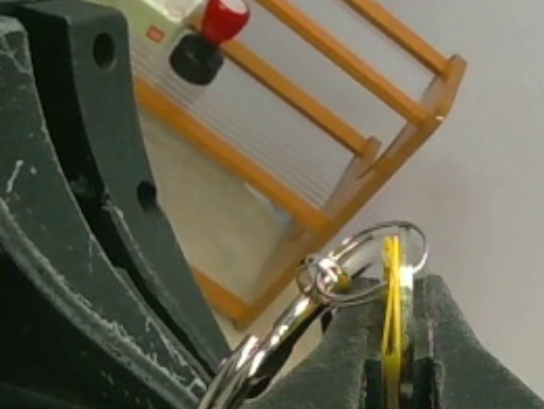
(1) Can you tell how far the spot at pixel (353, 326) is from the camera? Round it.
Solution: Depth: 11 cm.
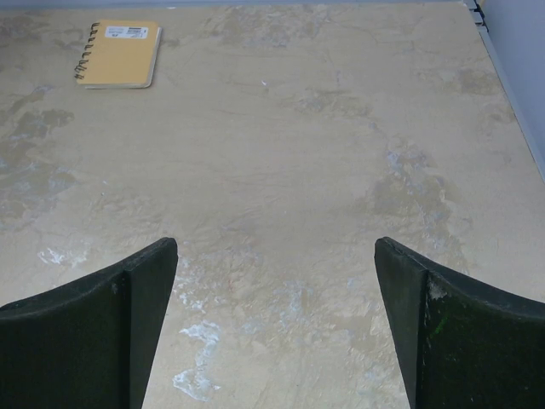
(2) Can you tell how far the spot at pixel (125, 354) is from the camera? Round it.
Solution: Depth: 10 cm.
